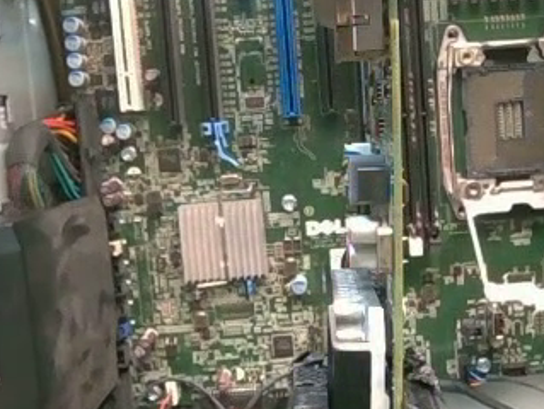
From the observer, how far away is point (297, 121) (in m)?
0.355

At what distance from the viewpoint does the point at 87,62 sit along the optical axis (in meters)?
0.356

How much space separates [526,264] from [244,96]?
0.179 metres

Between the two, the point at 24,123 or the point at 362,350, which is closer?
the point at 362,350

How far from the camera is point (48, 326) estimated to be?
271 mm

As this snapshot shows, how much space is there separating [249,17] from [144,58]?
0.059m

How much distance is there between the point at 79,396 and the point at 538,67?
27.6 cm

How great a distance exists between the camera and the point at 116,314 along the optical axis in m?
0.368

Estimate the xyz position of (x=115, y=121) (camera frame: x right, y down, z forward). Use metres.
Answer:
(-0.081, -0.043, 0.357)

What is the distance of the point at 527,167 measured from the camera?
350 millimetres

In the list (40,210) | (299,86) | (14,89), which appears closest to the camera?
(40,210)

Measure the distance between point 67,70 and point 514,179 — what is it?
242mm

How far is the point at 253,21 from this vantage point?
0.350m

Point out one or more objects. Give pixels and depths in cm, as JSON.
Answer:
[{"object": "motherboard", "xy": [231, 104], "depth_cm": 35.6}]

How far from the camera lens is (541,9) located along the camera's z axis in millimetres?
340

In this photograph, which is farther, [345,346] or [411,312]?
[411,312]

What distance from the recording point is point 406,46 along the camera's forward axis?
0.345 m

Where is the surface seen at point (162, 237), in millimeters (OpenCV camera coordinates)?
(-58, 18, 368)
